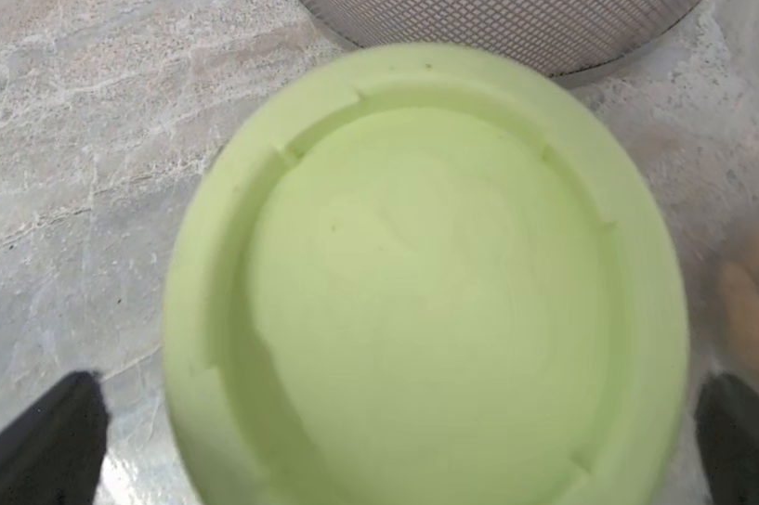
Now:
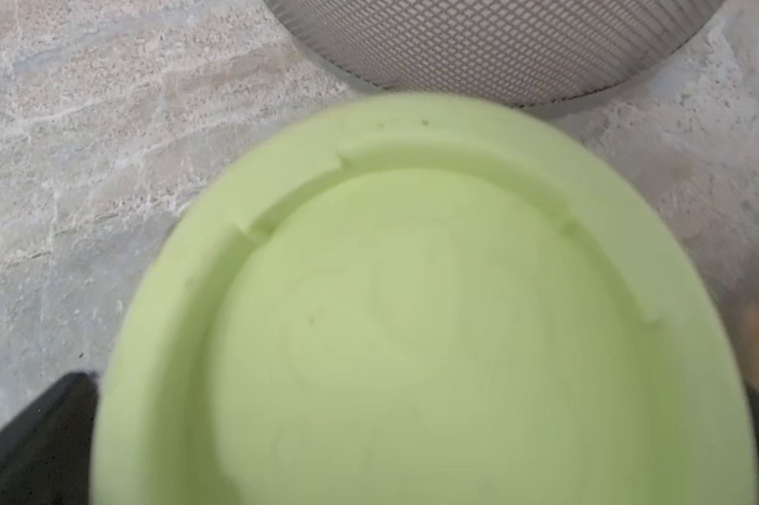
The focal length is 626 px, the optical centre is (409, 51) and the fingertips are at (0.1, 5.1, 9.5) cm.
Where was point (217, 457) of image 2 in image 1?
[257, 328]
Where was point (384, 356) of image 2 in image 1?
[392, 254]
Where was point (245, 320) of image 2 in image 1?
[279, 226]
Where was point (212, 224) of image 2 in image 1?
[253, 145]
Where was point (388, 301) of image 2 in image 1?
[395, 205]
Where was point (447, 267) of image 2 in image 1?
[443, 179]
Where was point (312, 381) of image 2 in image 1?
[334, 266]
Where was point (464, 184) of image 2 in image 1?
[459, 120]
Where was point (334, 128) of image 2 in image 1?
[353, 70]
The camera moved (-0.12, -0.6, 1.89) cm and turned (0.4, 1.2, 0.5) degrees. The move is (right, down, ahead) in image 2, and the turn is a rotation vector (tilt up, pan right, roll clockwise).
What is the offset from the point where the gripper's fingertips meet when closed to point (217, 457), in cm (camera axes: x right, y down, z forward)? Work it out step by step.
Same point in image 1: (257, 328)
Lens distortion: small
Corrected for the turn = (257, 328) rotated by (-0.4, -1.2, -0.5) degrees = (245, 336)
Parallax in y = 336 - 457 = -121 px
Pixels from centre = 336 - 51 = 285 px
Depth = (focal length · move down - pixels from centre · move ahead) / parallax = (626 · (-0.6) - 285 · 1.89) / (-121) = (-375.6 - 538.65) / (-121) = -914.25 / (-121) = 7.6 cm
Right of the camera ≈ -2.3 cm
Down from the camera ≈ 4.6 cm
From the fingertips = (right, down, depth) - fingertips = (-2.3, 4.6, 7.6) - (0.1, 5.1, 9.5) = (-2.4, -0.5, -1.9) cm
Between the fingers? maybe
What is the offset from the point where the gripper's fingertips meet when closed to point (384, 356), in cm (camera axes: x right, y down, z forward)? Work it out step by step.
Same point in image 1: (392, 254)
Lens distortion: small
Corrected for the turn = (392, 254) rotated by (-0.4, -1.2, -0.5) degrees = (381, 259)
Parallax in y = 259 - 356 = -97 px
Pixels from centre = 259 - 51 = 208 px
Depth = (focal length · move down - pixels from centre · move ahead) / parallax = (626 · (-0.6) - 208 · 1.89) / (-97) = (-375.6 - 393.12) / (-97) = -768.72 / (-97) = 7.9 cm
Right of the camera ≈ -0.3 cm
Down from the camera ≈ 3.6 cm
From the fingertips = (right, down, depth) - fingertips = (-0.3, 3.6, 7.9) - (0.1, 5.1, 9.5) = (-0.4, -1.5, -1.6) cm
Between the fingers? no
